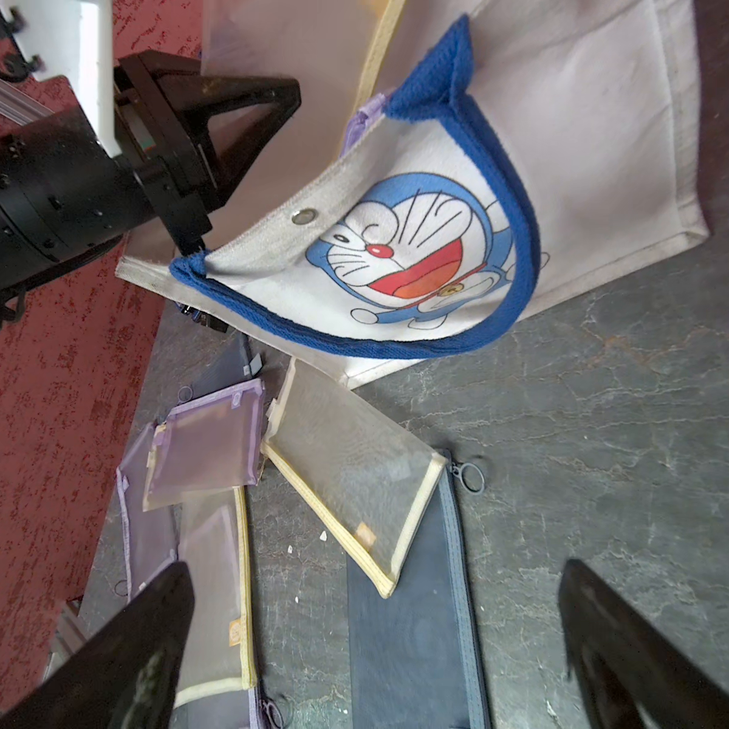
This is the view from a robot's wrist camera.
> What is the fingertip distance to the bag located at (397, 223)?
179 mm
